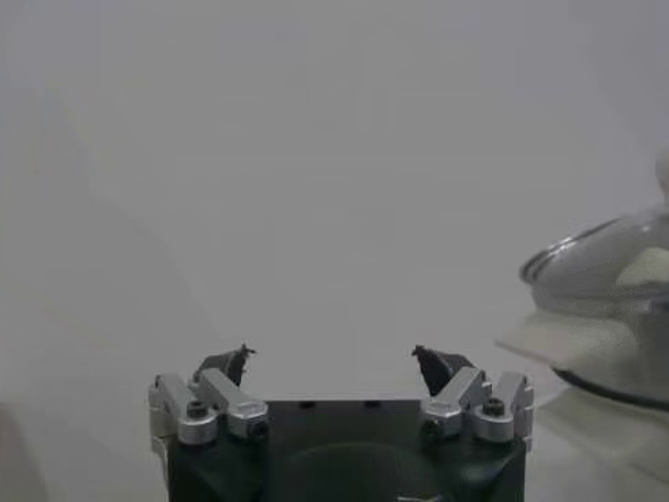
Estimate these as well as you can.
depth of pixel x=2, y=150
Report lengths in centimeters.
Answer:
That's 56.1 cm.
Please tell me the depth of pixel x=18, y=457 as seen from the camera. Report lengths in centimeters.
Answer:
Maybe 57.2 cm.
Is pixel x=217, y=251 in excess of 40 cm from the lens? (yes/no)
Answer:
Yes.
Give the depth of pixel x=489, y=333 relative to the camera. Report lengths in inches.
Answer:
Looks like 25.1 in.
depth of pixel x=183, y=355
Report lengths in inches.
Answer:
I'd estimate 23.5 in.
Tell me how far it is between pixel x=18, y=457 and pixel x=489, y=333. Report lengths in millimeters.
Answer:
I get 667 mm.
